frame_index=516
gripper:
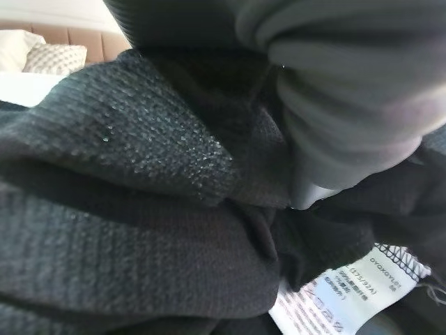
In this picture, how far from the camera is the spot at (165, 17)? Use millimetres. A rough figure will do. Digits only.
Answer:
56
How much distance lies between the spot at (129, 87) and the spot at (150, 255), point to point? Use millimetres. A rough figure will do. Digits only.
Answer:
42
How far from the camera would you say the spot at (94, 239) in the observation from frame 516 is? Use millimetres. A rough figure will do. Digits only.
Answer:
48
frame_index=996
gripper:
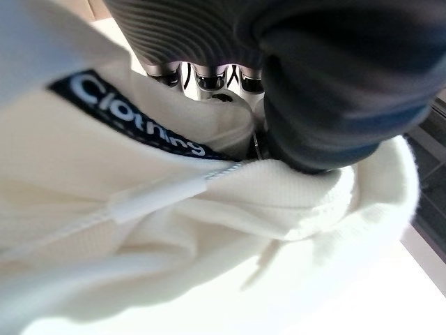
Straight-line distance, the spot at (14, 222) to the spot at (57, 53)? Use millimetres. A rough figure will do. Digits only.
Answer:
83
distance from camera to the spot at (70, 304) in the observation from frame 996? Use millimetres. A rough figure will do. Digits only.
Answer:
100
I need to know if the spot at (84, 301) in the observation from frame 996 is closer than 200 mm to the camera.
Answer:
yep
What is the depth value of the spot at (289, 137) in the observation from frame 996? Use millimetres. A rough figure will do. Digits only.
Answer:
81
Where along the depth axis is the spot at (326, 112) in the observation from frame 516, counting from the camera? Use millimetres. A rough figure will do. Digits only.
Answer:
52
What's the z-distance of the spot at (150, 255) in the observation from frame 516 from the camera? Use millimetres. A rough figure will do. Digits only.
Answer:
51
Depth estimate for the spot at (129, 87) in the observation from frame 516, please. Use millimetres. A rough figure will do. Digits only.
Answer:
55
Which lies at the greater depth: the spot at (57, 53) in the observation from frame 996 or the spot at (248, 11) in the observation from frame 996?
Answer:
spot at (57, 53) in the observation from frame 996
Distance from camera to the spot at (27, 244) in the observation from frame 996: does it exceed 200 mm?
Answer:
nope
